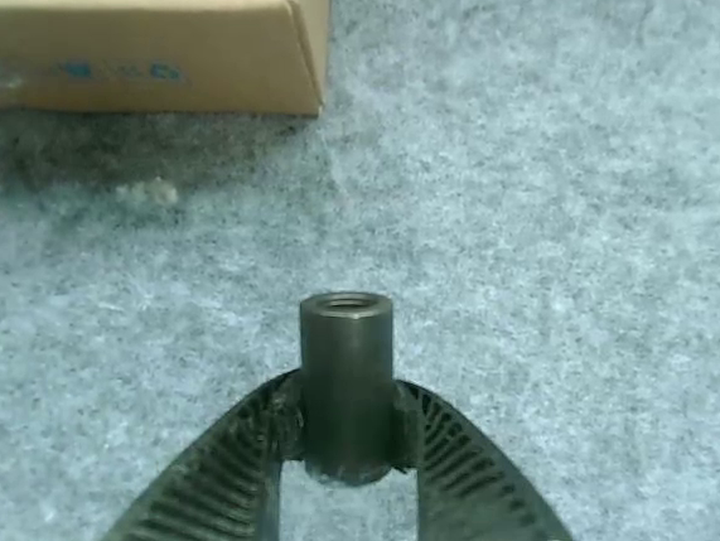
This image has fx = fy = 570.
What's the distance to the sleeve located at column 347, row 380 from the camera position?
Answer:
10.8 cm
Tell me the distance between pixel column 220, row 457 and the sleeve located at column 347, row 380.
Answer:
2.6 cm
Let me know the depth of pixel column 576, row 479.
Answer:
15.0 cm
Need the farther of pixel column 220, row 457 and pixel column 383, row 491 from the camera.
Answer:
Pixel column 383, row 491
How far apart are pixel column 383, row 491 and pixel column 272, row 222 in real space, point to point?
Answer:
8.2 cm
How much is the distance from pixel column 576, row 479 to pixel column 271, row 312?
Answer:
9.6 cm
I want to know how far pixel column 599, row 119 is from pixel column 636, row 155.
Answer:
1.5 cm
